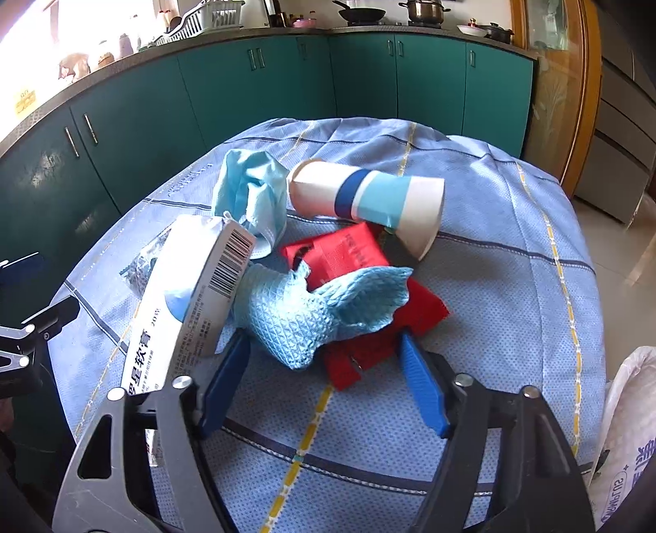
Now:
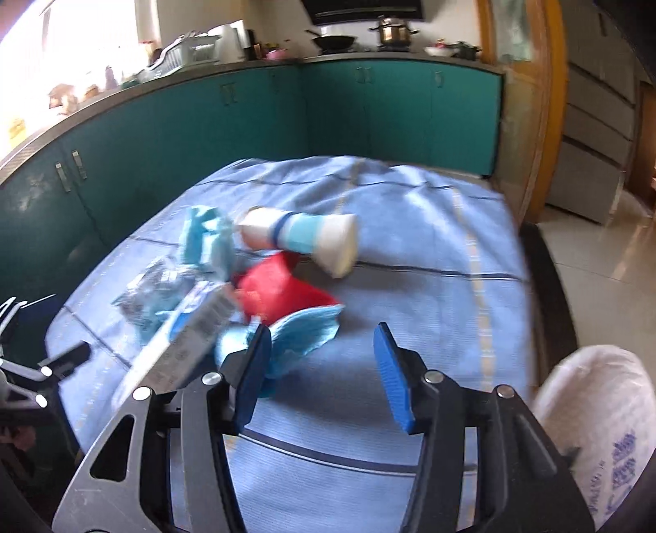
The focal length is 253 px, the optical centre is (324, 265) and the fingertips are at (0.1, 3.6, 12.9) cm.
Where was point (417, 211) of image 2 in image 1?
[487, 184]
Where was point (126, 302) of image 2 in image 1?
[135, 273]
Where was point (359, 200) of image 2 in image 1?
[423, 165]
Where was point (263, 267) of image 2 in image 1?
[333, 235]
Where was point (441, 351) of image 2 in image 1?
[538, 345]
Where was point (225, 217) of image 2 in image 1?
[278, 164]
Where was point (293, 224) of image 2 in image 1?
[368, 184]
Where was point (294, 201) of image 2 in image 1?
[350, 159]
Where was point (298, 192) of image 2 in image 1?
[351, 151]
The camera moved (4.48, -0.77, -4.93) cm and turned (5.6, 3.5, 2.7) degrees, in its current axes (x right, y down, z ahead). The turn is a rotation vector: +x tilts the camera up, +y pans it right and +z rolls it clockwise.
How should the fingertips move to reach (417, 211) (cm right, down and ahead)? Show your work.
Same point in image 1: (487, 184)
Lens distortion: too large to triangulate
Depth by eye ≈ 28.6 cm
Right of the camera ≈ 11.2 cm
Down from the camera ≈ -6.5 cm
From the fingertips = (right, down, depth) − fingertips = (11.2, -6.5, 28.6) − (0.1, 3.6, 12.9) = (11.1, -10.1, 15.7) cm
Between the fingers? no
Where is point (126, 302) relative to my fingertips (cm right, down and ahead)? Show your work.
Same point in image 1: (135, 273)
Lens distortion: too large to triangulate
Depth by eye ≈ 18.3 cm
Right of the camera ≈ -18.8 cm
Down from the camera ≈ 3.5 cm
From the fingertips = (right, down, depth) − fingertips = (-18.8, 3.5, 18.3) − (0.1, 3.6, 12.9) = (-18.9, -0.1, 5.4) cm
Between the fingers? no
